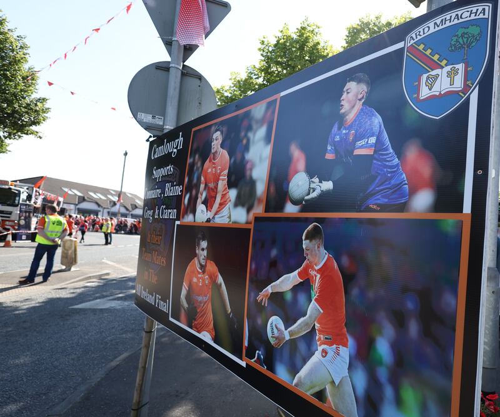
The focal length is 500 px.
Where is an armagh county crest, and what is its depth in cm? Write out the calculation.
Pixel: (446, 59)
Opposite edges: (417, 111), (479, 3)
Span in pixels = sqrt((479 - 417)^2 + (111 - 3)^2) = 125 px
Actual span: about 43.0 cm
Distance = focal length * actual span / span in pixels = 500 * 43.0 / 125 = 172.0 cm
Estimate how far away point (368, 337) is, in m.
1.801
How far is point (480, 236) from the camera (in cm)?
157.0
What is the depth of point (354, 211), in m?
1.877
